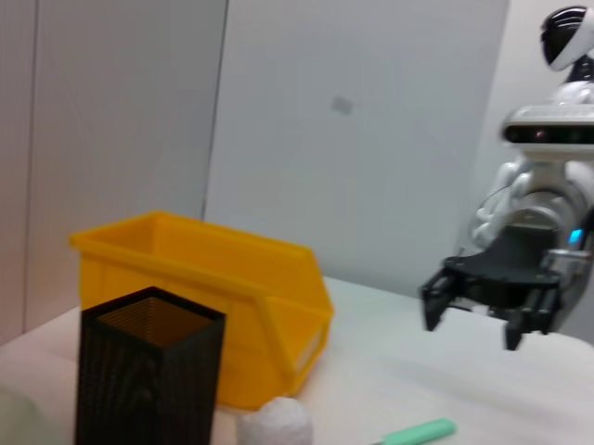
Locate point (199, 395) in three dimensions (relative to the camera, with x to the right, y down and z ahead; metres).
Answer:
(-0.064, 0.120, 0.400)

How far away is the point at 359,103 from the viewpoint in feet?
2.743

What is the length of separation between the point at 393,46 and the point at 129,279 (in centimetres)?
52.7

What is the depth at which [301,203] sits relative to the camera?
2.902 ft

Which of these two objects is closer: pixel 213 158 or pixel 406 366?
pixel 406 366

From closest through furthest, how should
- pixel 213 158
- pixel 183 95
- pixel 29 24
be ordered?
pixel 29 24 → pixel 183 95 → pixel 213 158

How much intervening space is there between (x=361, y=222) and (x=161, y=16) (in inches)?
16.03

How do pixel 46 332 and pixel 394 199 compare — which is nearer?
pixel 46 332

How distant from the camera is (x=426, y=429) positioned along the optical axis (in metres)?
0.487

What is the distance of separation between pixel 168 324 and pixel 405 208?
1.671 ft

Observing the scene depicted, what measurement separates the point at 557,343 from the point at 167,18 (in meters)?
0.649

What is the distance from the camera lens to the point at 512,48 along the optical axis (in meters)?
2.088

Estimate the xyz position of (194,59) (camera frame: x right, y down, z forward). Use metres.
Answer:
(-0.132, -0.227, 0.779)

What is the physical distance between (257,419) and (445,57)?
59.0 centimetres

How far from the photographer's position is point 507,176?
2121 millimetres

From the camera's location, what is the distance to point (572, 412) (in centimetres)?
57.9

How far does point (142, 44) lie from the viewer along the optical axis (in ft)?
2.130

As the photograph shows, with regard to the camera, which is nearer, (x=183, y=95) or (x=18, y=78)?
(x=18, y=78)

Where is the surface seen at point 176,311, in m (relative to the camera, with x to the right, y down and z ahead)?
(-0.086, 0.065, 0.428)

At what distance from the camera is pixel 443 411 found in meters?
0.539

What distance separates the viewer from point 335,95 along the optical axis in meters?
0.841

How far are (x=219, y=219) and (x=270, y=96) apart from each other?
21.2 cm

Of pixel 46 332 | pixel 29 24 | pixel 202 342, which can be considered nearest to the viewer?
pixel 202 342
